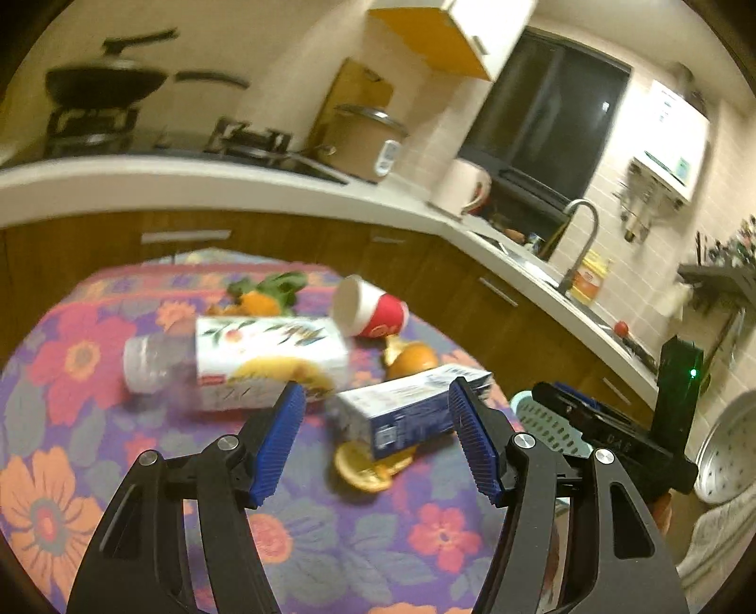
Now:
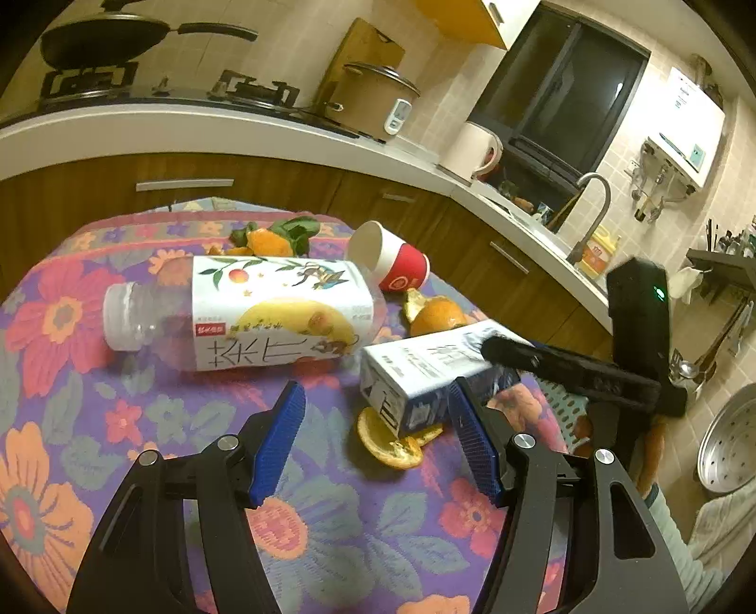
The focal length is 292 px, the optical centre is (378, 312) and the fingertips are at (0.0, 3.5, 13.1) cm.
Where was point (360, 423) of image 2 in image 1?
[337, 456]
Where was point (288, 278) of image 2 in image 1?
[275, 337]
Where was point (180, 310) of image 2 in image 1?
[187, 358]
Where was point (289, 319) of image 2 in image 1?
[276, 371]
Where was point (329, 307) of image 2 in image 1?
[309, 361]
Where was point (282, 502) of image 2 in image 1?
[272, 517]
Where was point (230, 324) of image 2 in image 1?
[229, 375]
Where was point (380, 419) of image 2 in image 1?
[355, 450]
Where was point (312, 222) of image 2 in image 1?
[300, 276]
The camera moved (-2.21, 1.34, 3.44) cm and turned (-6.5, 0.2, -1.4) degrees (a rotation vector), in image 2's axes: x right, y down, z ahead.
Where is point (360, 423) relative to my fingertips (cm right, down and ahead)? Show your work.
Match in image 1: (337, 456)
Lens distortion: too large to triangulate
Estimated depth: about 16.9 cm
Right of the camera: about -1.1 cm
Down from the camera: about 6.8 cm
Offset = (right, down, depth) - fingertips = (-1.1, 6.8, 16.9) - (0.0, 3.5, 13.1) = (-1.1, 3.3, 3.8) cm
Would the fingertips close on that exact spot? no
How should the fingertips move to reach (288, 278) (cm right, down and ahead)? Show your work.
Match in image 1: (275, 337)
Lens distortion: too large to triangulate
Estimated depth: about 16.6 cm
Right of the camera: about -5.3 cm
Down from the camera: about -2.0 cm
Offset = (right, down, depth) - fingertips = (-5.3, -2.0, 16.6) - (0.0, 3.5, 13.1) = (-5.3, -5.5, 3.5) cm
Would the fingertips close on that exact spot? no
